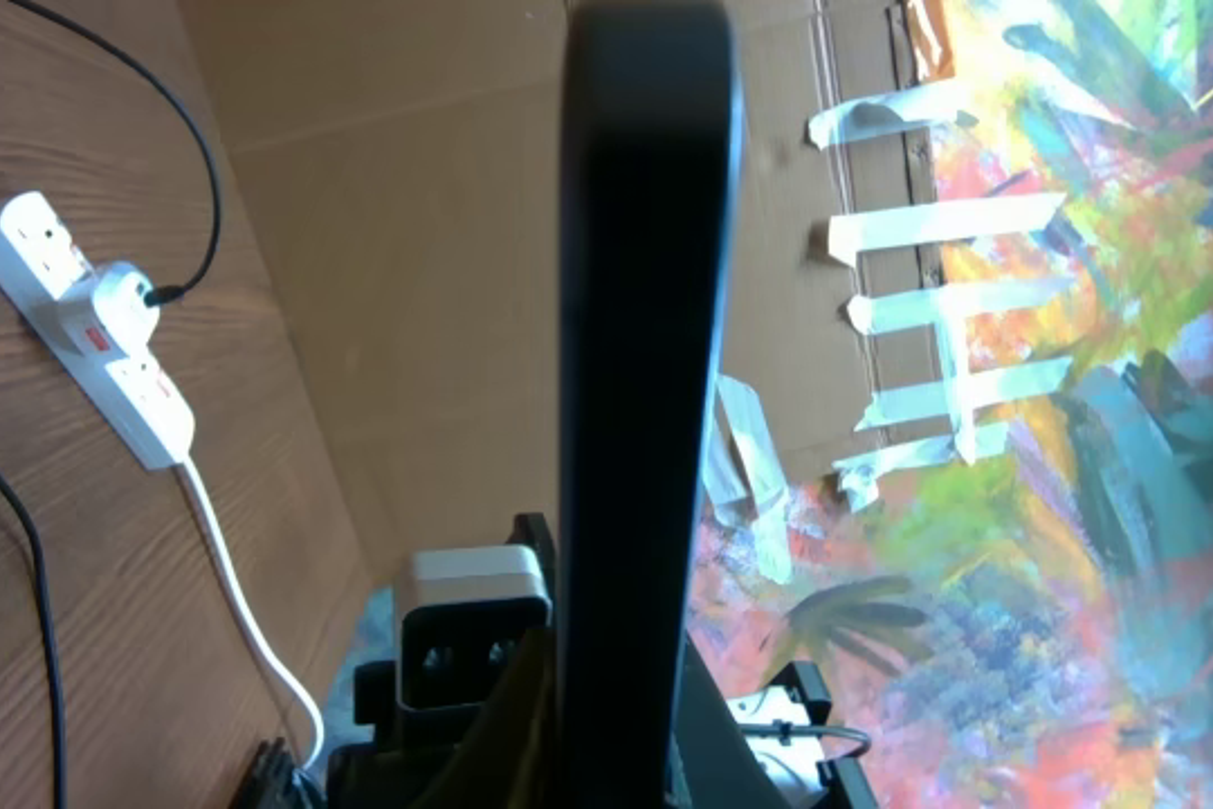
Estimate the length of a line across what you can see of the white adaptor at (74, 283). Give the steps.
Physical size ≈ 19.7 cm
Edges: (7, 200), (192, 431)
Size in the image = √((192 - 7)² + (431 - 200)²) = 296 px
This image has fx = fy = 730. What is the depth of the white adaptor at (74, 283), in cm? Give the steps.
Depth = focal length × physical size / size in the image = 730 × 19.7 / 296 = 48.6 cm
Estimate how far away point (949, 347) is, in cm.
100.1
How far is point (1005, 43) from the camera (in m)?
0.909
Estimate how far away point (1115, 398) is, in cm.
103.9
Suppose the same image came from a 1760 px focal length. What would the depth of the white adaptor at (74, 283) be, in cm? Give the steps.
Depth = focal length × physical size / size in the image = 1760 × 19.7 / 296 = 117.1 cm
